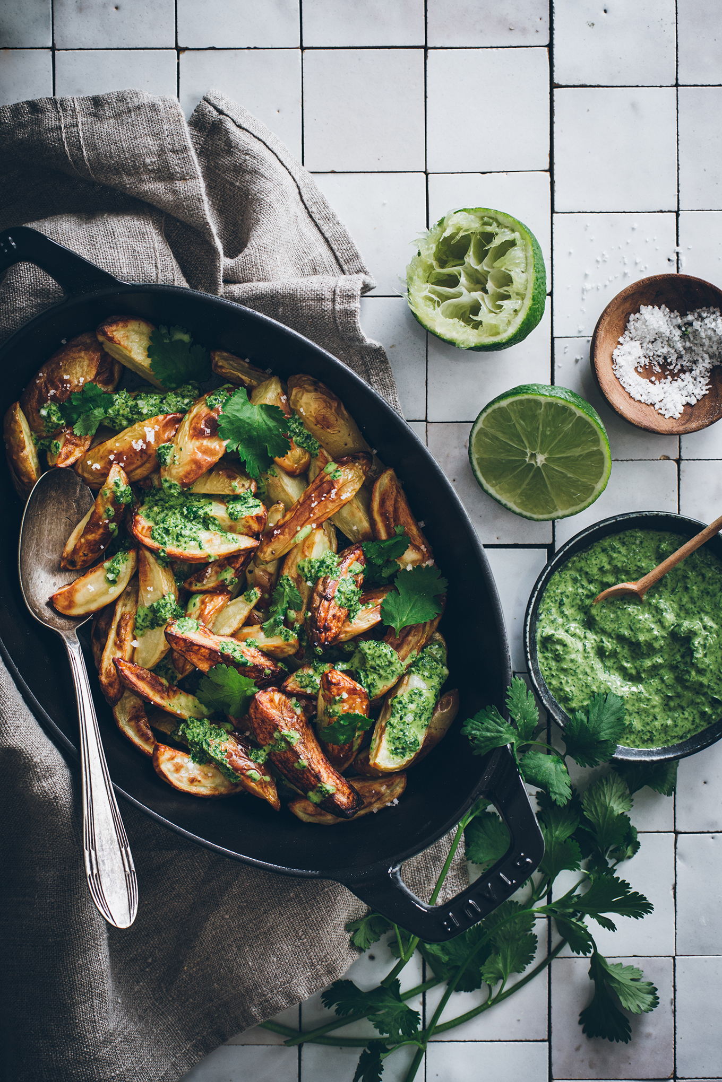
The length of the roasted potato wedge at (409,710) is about 6.0 cm.
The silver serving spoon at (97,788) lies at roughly 34.7 cm from the camera.
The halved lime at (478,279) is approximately 6.2 cm in width.
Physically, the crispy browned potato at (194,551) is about 5.0 cm in length.
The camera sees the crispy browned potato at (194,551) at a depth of 35.0 cm.
